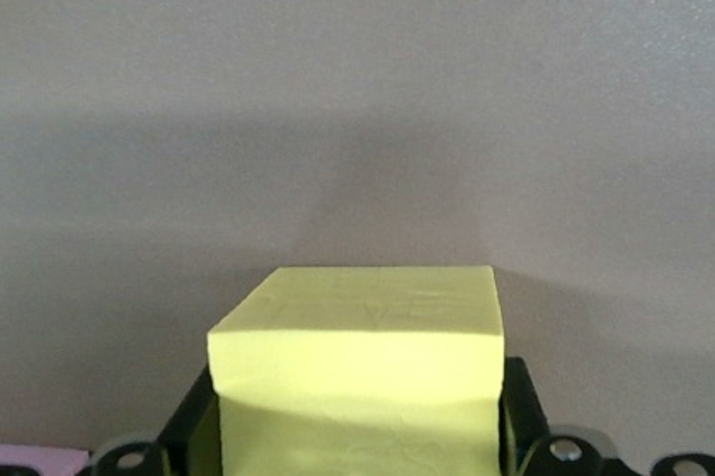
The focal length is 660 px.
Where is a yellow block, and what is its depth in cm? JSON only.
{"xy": [358, 378], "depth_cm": 12.8}
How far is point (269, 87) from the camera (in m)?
0.19
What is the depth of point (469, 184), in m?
0.18
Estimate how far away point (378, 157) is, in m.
0.19
